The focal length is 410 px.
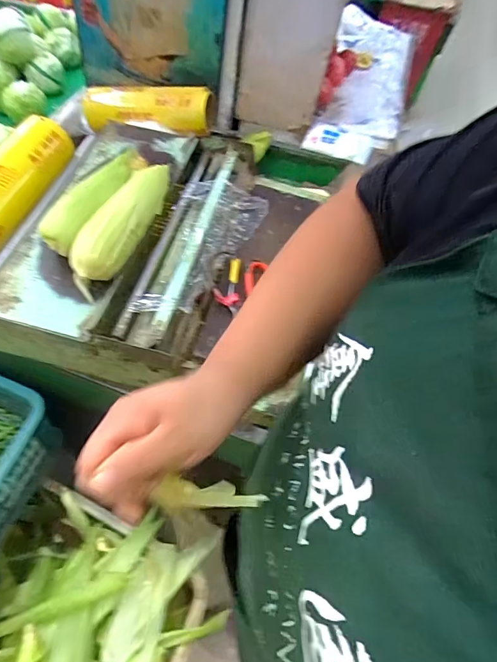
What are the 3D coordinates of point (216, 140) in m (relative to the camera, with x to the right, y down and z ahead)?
(-0.063, -0.350, 0.737)

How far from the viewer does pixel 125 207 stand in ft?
1.785

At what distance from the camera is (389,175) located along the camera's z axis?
0.345m

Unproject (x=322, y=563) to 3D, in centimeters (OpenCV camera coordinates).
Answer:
(3.7, 12.1, 22.5)

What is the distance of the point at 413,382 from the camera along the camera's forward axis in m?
0.221

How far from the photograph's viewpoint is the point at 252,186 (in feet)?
2.490

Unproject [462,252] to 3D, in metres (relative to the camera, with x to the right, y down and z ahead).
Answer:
(0.107, -0.041, 0.226)

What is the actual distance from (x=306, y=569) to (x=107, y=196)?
0.523 m

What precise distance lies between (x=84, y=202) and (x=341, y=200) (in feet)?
1.132

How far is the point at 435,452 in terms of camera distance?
7.76 inches

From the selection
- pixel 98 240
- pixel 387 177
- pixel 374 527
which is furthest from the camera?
pixel 98 240

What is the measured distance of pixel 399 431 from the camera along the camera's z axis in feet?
0.702

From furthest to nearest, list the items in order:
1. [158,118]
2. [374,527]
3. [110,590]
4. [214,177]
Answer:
[158,118] > [214,177] > [110,590] > [374,527]

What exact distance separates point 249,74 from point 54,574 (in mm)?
1082

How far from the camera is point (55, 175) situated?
66.6 cm

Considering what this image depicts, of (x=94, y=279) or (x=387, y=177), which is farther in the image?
(x=94, y=279)

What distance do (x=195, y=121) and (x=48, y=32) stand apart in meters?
0.731

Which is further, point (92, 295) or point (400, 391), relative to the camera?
point (92, 295)

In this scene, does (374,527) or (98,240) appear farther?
(98,240)

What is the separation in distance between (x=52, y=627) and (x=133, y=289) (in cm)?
48.5

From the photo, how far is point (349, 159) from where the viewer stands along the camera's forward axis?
108.8cm

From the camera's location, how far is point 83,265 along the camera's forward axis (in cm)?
49.9

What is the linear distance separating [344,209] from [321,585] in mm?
283
